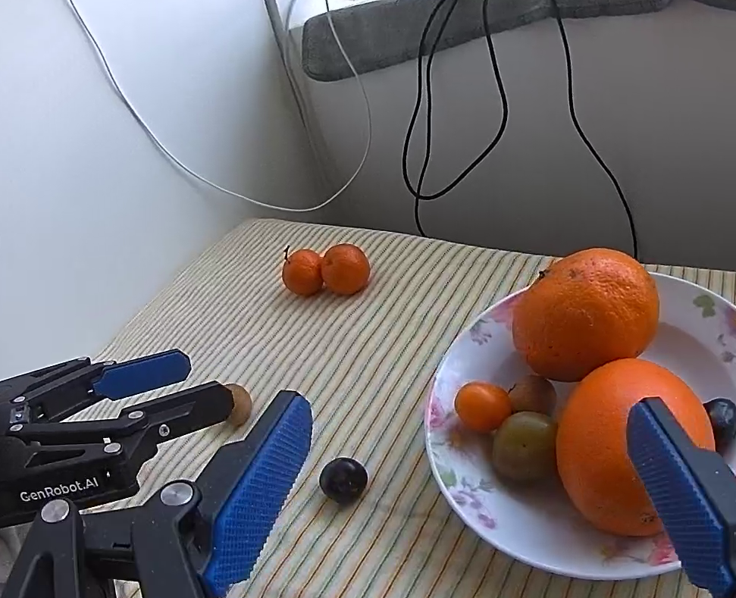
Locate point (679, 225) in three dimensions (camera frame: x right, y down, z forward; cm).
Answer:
(30.2, -7.1, 38.1)

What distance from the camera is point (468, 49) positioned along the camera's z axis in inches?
15.52

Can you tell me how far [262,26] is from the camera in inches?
20.23

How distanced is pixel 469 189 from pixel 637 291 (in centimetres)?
34.8

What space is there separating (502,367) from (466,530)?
8.9 centimetres

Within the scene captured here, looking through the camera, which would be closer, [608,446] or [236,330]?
[608,446]

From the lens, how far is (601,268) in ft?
0.604

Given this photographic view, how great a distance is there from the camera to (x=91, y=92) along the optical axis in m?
0.377

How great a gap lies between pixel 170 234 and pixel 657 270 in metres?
0.474

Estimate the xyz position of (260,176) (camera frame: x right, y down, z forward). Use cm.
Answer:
(-14.0, -15.0, 56.9)

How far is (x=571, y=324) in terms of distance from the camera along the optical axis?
0.182 m

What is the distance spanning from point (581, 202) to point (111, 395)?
0.440 metres

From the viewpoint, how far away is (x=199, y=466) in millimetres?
276

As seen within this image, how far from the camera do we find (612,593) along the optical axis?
0.146 meters

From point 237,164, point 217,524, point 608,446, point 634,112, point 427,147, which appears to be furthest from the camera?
point 237,164

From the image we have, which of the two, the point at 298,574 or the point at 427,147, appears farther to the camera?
the point at 427,147

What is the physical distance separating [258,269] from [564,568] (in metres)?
0.372

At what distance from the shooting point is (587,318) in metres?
0.178

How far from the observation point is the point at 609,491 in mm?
136

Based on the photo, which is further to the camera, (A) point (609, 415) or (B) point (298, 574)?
(B) point (298, 574)

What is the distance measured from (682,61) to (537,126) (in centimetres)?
15.7

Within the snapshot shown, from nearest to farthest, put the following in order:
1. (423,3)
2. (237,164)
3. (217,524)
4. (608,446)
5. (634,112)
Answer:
(217,524) → (608,446) → (634,112) → (423,3) → (237,164)

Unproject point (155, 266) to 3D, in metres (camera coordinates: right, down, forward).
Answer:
(-0.238, -0.033, 0.481)
